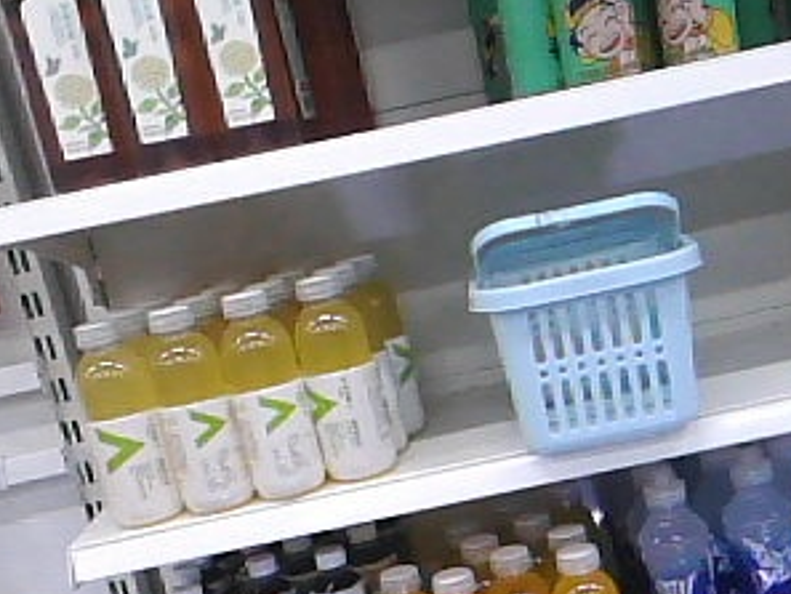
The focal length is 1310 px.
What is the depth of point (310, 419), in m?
1.162
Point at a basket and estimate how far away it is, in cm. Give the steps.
Position in the image: (576, 283)
Opposite edges: (499, 343), (689, 305)
Span in pixels = sqrt((689 - 499)^2 + (343 - 305)^2) = 194 px
Physical span: about 16.1 cm
Distance = focal length * physical span / span in pixels = 1310 * 16.1 / 194 = 108.7 cm
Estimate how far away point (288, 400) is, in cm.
114.6
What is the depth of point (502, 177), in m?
1.437
